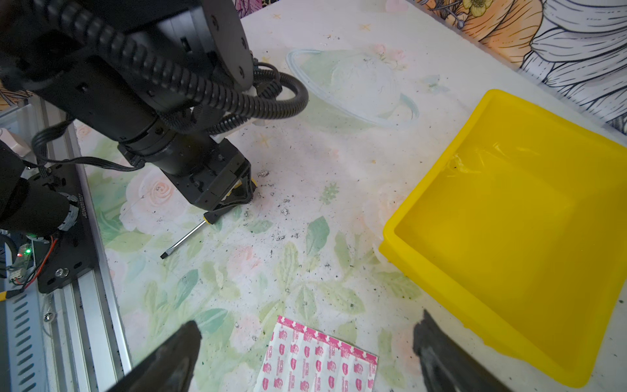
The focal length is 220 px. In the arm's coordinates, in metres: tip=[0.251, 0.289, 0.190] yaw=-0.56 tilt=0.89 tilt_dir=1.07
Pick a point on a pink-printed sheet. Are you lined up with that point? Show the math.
Pink-printed sheet: pixel (319, 356)
Where the gripper would land, going straight down: (317, 317)
Gap right in the image ≈ 0.000 m
Gap up in the image ≈ -0.036 m
Image right, in the arm's axes = (cos(yaw), sin(yaw)) = (cos(-0.56), sin(-0.56)) = (0.847, -0.531)
Image up, in the arm's axes = (-sin(yaw), cos(yaw)) = (0.531, 0.847)
Move = gap right × image right + gap up × image up = 0.000 × (0.847, -0.531) + (-0.036) × (0.531, 0.847) = (-0.019, -0.030) m
Target = tip + move = (0.251, 0.289) + (-0.019, -0.030) = (0.232, 0.259) m
Length of the move = √((-0.019)² + (-0.030)²) = 0.036 m
Lined up (within 0.02 m)? 0.036 ≥ 0.02, so no
